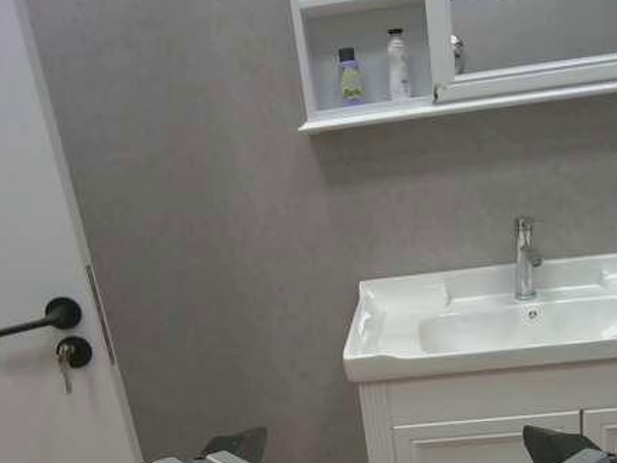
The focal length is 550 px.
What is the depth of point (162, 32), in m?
1.250
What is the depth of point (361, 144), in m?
1.293
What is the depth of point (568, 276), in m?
1.323
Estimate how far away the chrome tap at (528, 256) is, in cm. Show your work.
Actual span ≈ 19.9 cm
Edges: (528, 217), (528, 300)
Span in pixels = 300 - 217 = 83 px
Depth = focal length × actual span / span in pixels = 550 × 19.9 / 83 = 131.9 cm
